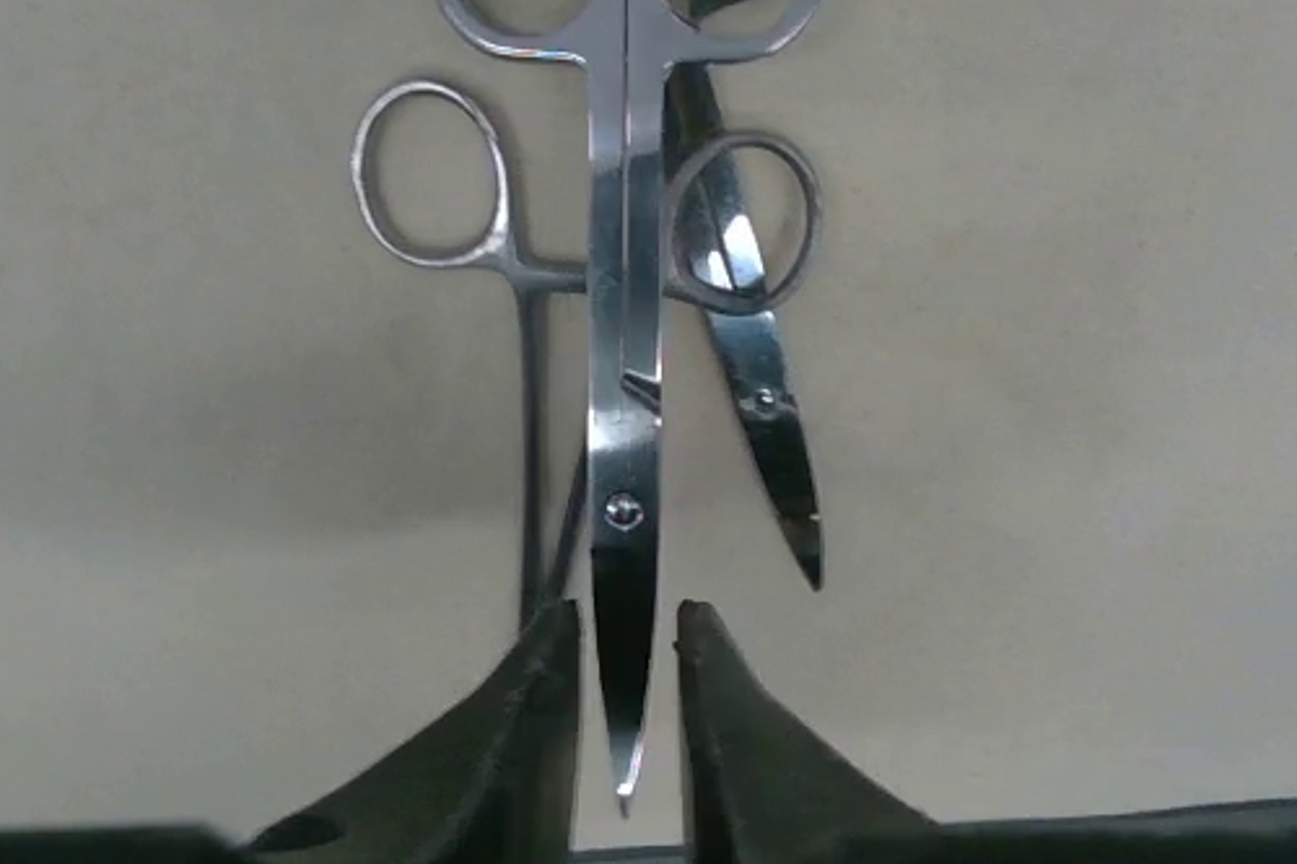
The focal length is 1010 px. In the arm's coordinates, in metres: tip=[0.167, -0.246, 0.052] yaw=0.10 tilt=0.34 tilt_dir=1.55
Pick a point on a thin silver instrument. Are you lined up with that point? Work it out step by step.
Thin silver instrument: at (629, 37)
Spot straight below the gripper: (633, 616)
Gap right in the picture ≈ 0.001 m
Gap up in the picture ≈ 0.076 m
Picture right, in the arm's axes = (cos(yaw), sin(yaw)) = (cos(0.10), sin(0.10)) = (0.995, 0.100)
Picture up, in the arm's axes = (-sin(yaw), cos(yaw)) = (-0.100, 0.995)
Move = gap right * picture right + gap up * picture up = 0.001 * (0.995, 0.100) + 0.076 * (-0.100, 0.995) = (-0.007, 0.076) m
Target = tip + move = (0.167, -0.246) + (-0.007, 0.076) = (0.160, -0.170) m
Length of the move = sqrt((-0.007)^2 + 0.076^2) = 0.076 m
Lined up (within 0.02 m)? 0.076 >= 0.02, so no
